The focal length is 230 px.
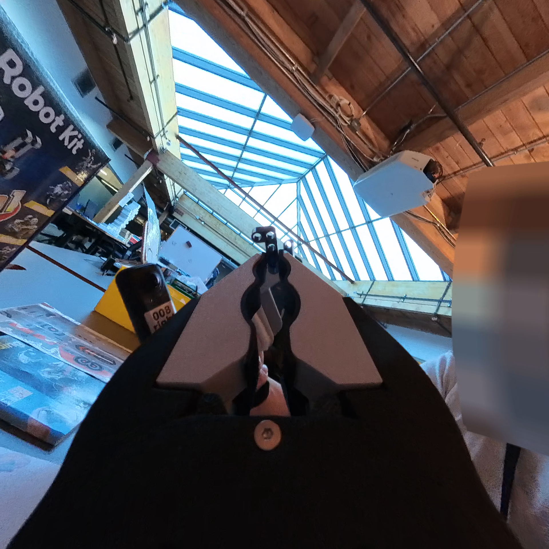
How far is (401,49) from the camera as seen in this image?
1650 millimetres

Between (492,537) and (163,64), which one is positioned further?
(163,64)

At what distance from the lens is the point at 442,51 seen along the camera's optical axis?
74.10 inches

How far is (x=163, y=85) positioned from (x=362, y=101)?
4092 millimetres

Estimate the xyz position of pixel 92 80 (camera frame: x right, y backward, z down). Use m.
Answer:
(-3.680, -4.665, -3.935)

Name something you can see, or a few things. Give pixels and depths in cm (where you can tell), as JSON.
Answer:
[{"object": "skylight", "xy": [252, 119]}, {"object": "flat grey strip", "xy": [272, 306], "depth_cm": 22.4}, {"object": "yellow bin", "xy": [114, 303], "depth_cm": 46.1}, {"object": "printed box", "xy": [44, 142], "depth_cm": 20.1}]

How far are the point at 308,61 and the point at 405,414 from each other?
3257 millimetres

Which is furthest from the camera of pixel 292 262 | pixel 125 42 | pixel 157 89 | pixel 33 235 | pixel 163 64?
pixel 157 89

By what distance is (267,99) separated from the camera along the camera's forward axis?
15.656 ft

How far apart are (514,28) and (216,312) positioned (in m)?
2.839

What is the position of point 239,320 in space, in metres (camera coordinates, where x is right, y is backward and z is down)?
(-0.013, -0.085, 0.017)

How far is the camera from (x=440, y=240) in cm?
301.1

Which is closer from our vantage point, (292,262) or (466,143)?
(292,262)

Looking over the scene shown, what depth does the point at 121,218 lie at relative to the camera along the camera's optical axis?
16.189 feet

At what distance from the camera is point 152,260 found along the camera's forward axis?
4.207ft

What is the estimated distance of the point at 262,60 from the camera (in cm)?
222.3

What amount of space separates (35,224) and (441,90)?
3.035m

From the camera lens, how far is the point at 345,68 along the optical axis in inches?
93.48
